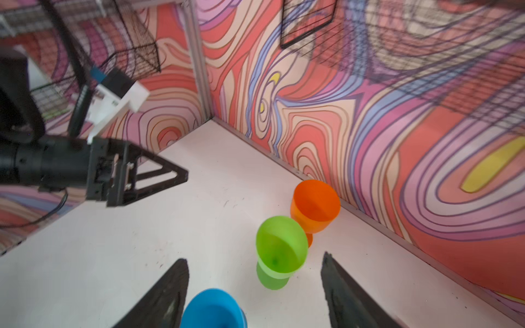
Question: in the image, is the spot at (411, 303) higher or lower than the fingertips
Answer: lower

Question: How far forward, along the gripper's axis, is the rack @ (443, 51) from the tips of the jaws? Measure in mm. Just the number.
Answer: 250

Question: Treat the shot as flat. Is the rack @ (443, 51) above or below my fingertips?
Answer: above

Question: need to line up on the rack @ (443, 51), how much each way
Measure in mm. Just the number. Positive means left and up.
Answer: [-290, 104]

